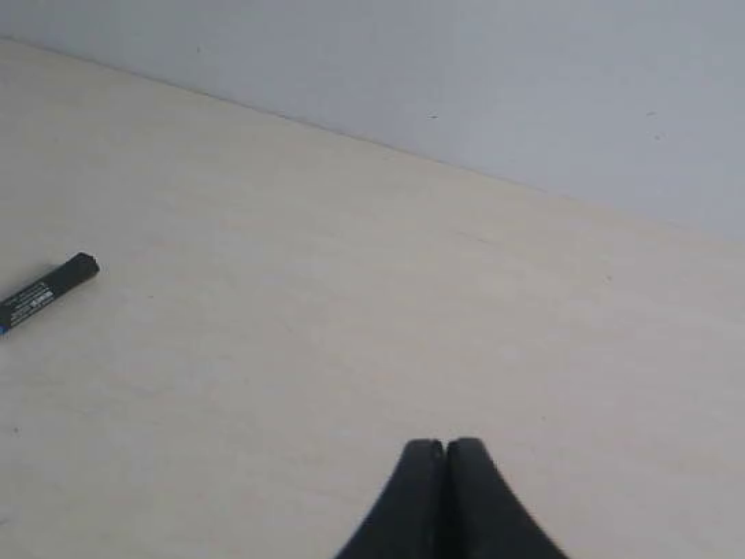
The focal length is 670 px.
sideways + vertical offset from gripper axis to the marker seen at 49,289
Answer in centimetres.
Move the gripper 21.1 cm to the left and 5.1 cm down.
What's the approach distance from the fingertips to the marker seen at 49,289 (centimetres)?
About 25.5 cm, forward only.
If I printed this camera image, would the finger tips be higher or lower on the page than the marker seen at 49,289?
The finger tips are lower in the camera image.
